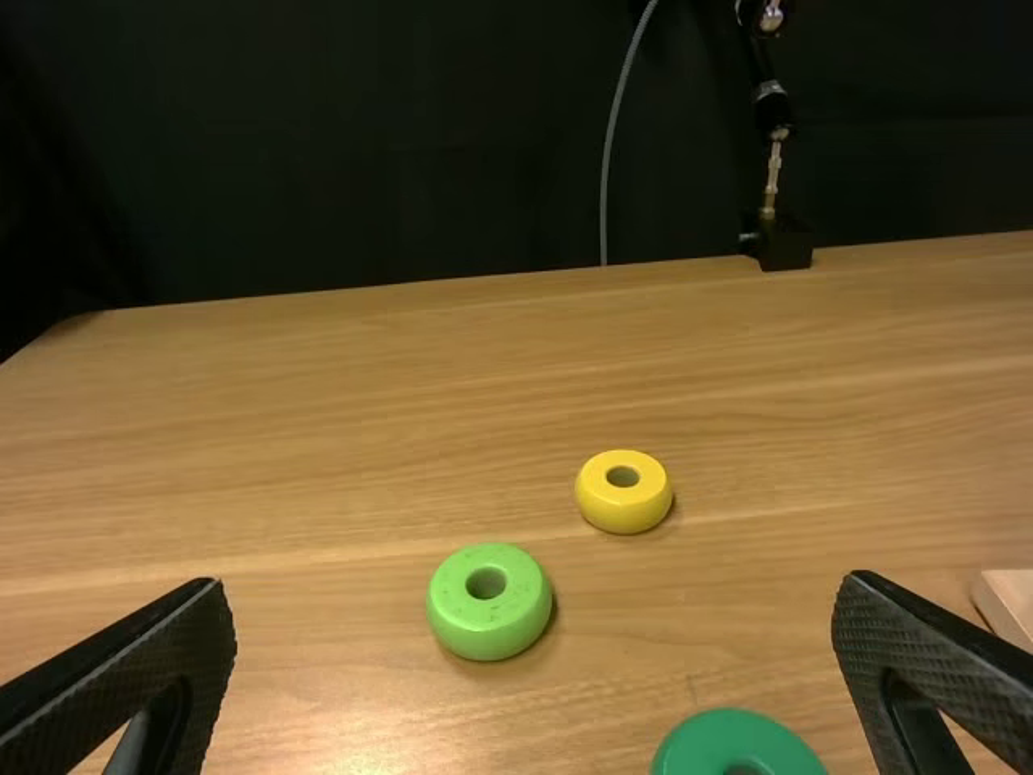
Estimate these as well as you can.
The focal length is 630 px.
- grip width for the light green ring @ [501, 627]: 0.05 m
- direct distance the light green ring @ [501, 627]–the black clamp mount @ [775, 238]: 0.46 m
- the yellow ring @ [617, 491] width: 0.05 m
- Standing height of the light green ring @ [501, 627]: 0.02 m
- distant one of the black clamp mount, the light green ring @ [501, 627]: the black clamp mount
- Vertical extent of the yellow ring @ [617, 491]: 0.02 m
